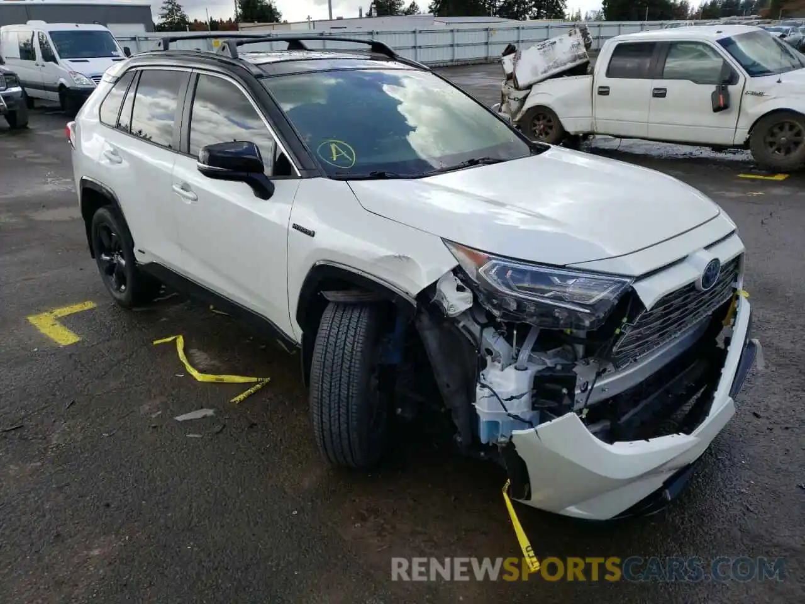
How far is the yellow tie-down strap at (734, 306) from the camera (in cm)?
293.9
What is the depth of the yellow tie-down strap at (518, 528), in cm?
258.6
